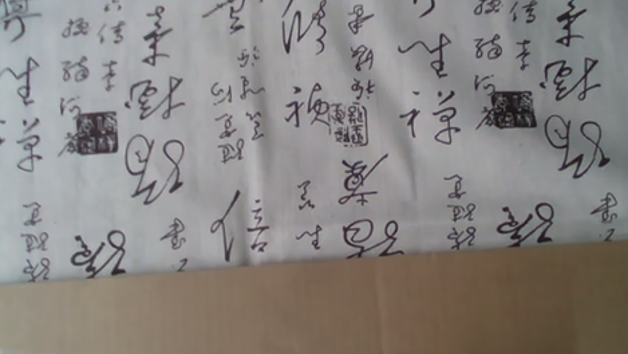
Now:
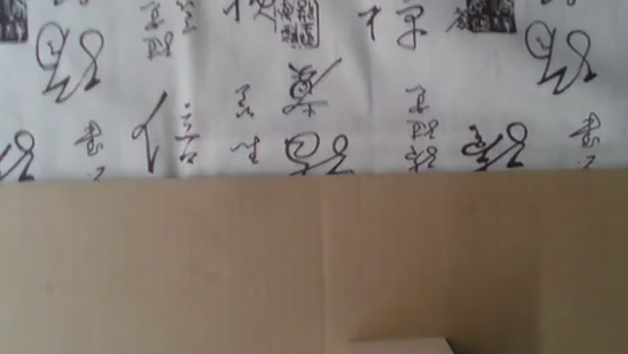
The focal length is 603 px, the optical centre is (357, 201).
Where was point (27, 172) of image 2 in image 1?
[119, 266]
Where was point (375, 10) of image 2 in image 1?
[414, 112]
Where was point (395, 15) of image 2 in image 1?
[432, 116]
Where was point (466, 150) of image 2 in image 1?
[501, 229]
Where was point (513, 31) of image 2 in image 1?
[534, 125]
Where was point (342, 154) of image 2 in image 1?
[393, 237]
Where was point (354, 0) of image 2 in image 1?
[396, 105]
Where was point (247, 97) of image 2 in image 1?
[308, 191]
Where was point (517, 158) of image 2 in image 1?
[546, 234]
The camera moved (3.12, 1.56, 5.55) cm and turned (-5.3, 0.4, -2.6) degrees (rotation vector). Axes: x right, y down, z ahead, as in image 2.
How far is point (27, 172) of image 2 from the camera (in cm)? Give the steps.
In image 1: (119, 266)
Lens distortion: small
With the camera's turn undone = (119, 266) rotated by (5.3, -0.4, 2.6) degrees = (114, 199)
Parallax in x = 114 - 27 = 87 px
Pixels from centre = 114 - 357 = -243 px
Depth = (focal length · move right - pixels from centre · move ahead) / parallax = (603 · 3.12 - (-243) · 5.55) / 87 = (1881.36 - (-1348.65)) / 87 = 3230.01 / 87 = 37.1 cm
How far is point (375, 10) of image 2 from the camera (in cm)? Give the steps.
In image 1: (414, 112)
Lens distortion: small
With the camera's turn undone = (414, 112) rotated by (5.3, -0.4, 2.6) degrees = (416, 57)
Parallax in y = 57 - 10 = 47 px
Pixels from centre = 57 - 201 = -144 px
Depth = (focal length · move down - pixels from centre · move ahead) / parallax = (603 · 1.56 - (-144) · 5.55) / 47 = (940.68 - (-799.2)) / 47 = 1739.88 / 47 = 37.0 cm
